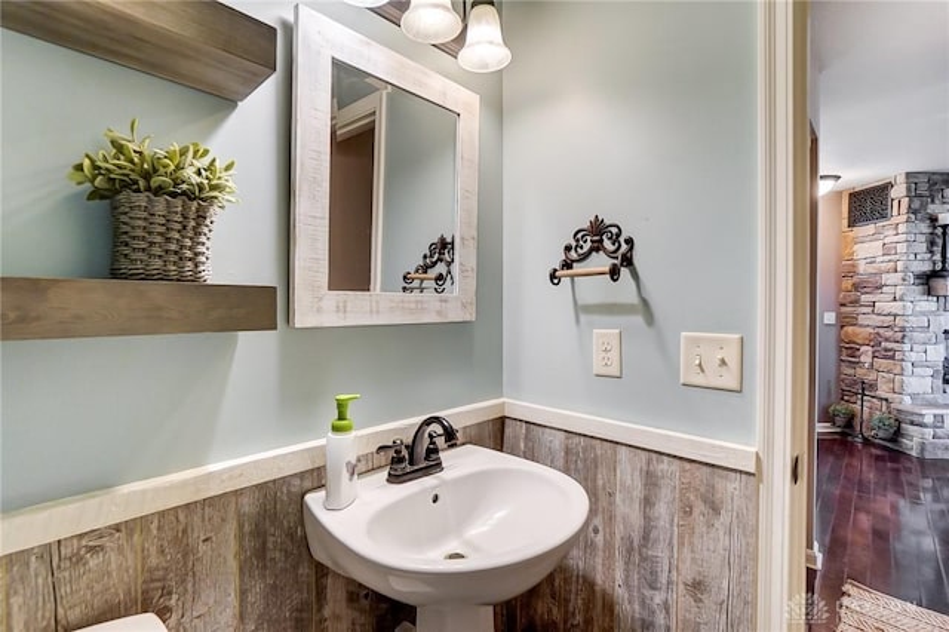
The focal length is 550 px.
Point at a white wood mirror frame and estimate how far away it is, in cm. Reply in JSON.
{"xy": [316, 183], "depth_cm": 107.2}
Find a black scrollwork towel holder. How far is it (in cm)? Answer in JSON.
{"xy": [595, 245], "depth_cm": 128.6}
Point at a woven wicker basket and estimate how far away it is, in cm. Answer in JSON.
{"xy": [160, 238], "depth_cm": 82.0}
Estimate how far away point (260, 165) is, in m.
1.015
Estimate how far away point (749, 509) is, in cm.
106.5
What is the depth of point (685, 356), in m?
1.156
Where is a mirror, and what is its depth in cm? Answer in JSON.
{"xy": [380, 184], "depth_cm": 121.9}
